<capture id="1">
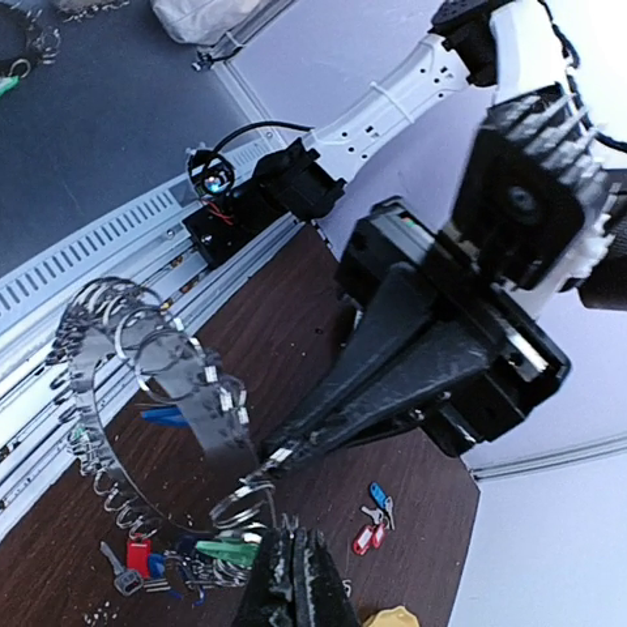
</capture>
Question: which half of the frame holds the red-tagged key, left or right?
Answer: left

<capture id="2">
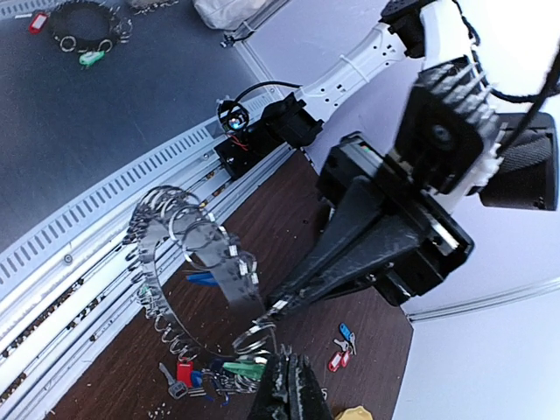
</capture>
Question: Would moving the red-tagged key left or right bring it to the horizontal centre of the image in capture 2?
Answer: right

